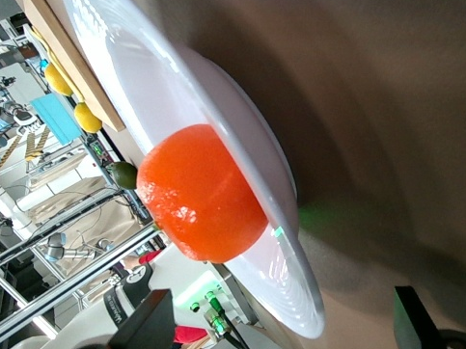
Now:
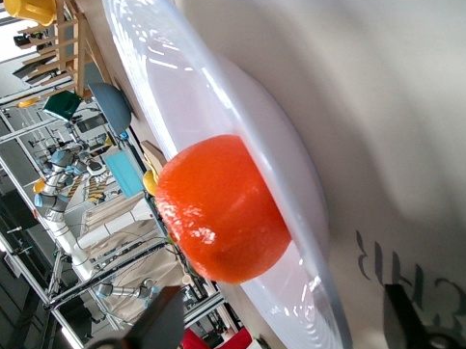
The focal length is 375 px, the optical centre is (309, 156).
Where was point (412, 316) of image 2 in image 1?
on the gripper
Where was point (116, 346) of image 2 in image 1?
on the gripper
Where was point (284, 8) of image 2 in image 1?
out of view
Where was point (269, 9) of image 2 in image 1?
out of view
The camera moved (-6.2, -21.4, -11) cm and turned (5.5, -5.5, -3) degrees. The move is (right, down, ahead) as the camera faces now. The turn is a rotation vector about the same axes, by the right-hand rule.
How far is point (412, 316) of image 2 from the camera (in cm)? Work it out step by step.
Same point in image 1: it moves with the camera, so can't triangulate
Depth by eye ~ 12.3 cm
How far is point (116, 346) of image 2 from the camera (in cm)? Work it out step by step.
Same point in image 1: it moves with the camera, so can't triangulate
Depth by eye ~ 10.7 cm
